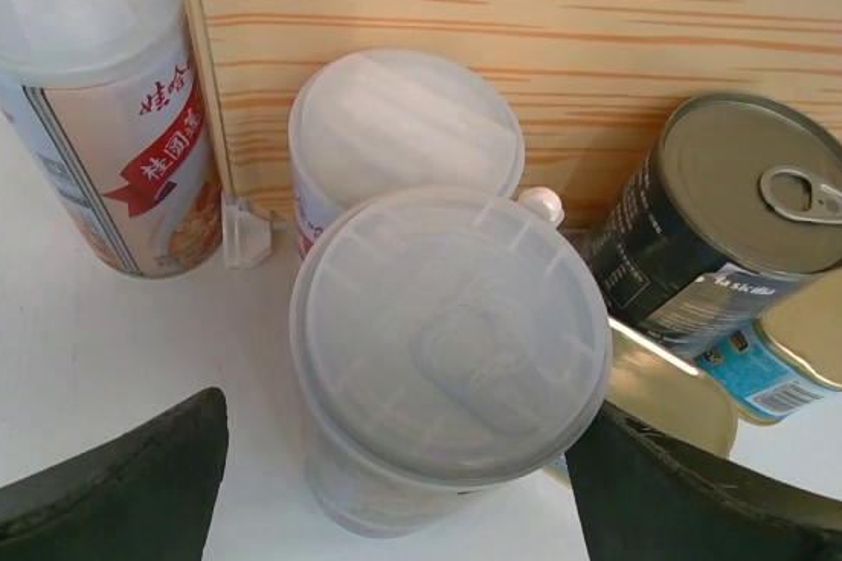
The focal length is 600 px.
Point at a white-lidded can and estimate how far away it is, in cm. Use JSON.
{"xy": [385, 121], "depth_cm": 16.2}
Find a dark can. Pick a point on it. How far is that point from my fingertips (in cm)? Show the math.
Where the fingertips would meet: at (392, 406), depth ≈ 14.9 cm
Dark can: at (748, 201), depth ≈ 19.3 cm
Ahead = object depth - fingertip depth = 19.3 - 14.9 = 4.4 cm
Right of the fingertips ≈ 11.6 cm
Down from the fingertips ≈ -6.1 cm
Straight-line distance = sqrt(ahead^2 + right^2 + down^2) = sqrt(4.4^2 + 11.6^2 + (-6.1)^2) = 13.8 cm
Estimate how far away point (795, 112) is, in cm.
20.9
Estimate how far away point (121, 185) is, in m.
0.203
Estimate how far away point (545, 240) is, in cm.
12.6
